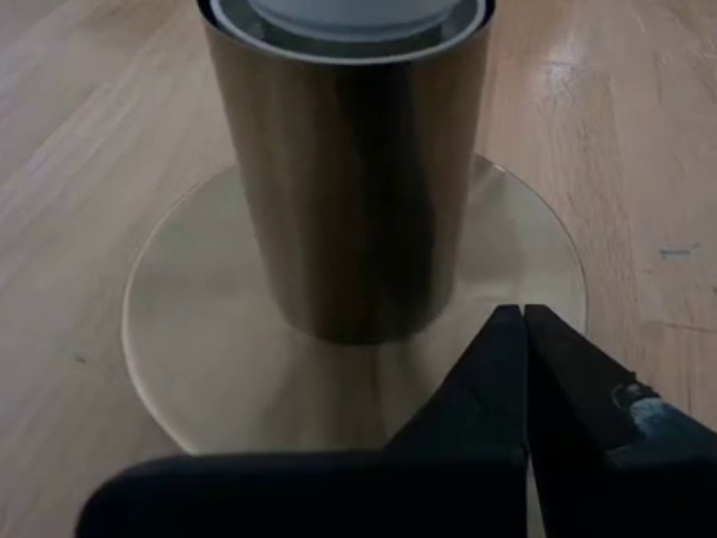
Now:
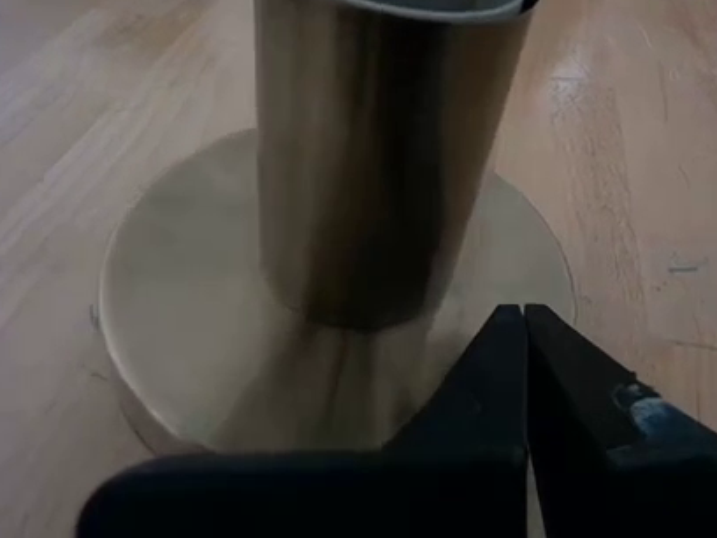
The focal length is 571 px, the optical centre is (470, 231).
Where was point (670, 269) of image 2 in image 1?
[662, 252]
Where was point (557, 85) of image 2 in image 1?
[550, 69]
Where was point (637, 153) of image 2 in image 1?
[629, 137]
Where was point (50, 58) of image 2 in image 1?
[35, 42]
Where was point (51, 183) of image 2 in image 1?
[36, 167]
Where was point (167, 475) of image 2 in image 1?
on the gripper
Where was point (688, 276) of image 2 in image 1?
[679, 259]
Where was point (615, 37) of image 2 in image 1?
[609, 22]
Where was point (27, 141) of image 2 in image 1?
[11, 125]
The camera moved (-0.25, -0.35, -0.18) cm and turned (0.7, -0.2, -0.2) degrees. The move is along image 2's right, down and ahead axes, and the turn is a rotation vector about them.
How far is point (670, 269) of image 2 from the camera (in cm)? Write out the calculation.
In image 1: (662, 252)
Lens distortion: small
Corrected for the turn = (662, 252) rotated by (-0.7, 0.2, 0.2) degrees = (664, 260)
Disparity in y = 260 - 269 = -9 px, too small to triangulate
Estimated depth ~ 19.7 cm
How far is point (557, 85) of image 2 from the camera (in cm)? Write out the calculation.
In image 1: (550, 69)
Lens distortion: small
Corrected for the turn = (550, 69) rotated by (-0.7, 0.2, 0.2) degrees = (552, 77)
Disparity in y = 77 - 85 = -8 px, too small to triangulate
Estimated depth ~ 27.1 cm
